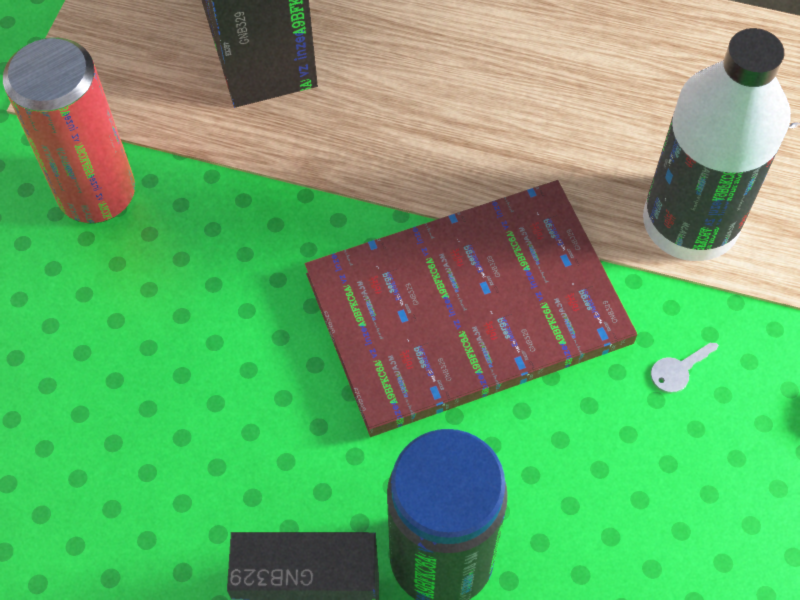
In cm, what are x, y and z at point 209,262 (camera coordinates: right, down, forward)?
(-12.5, -2.5, 83.4)

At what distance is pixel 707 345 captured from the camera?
2.628ft

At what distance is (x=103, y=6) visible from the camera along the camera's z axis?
3.047ft

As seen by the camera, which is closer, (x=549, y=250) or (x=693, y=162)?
(x=693, y=162)

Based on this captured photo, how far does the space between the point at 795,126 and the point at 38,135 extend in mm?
500

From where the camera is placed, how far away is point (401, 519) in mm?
627

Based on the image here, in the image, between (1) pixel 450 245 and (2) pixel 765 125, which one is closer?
(2) pixel 765 125

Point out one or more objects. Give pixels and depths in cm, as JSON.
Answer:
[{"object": "book", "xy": [467, 306], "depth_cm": 79.8}, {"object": "key", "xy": [677, 370], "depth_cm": 79.3}]

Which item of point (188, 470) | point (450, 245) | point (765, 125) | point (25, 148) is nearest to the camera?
point (765, 125)

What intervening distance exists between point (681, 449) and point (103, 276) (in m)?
0.38

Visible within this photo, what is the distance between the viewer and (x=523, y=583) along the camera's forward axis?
735 millimetres

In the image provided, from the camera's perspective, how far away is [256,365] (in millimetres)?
799

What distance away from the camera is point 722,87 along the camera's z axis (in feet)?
2.31

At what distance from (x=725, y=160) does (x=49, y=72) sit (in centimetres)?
39.2

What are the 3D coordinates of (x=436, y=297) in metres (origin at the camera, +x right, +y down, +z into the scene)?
(0.023, -0.002, 0.801)

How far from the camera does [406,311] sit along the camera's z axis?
79.7cm

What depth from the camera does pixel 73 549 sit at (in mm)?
746

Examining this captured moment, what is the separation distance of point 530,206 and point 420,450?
0.25m
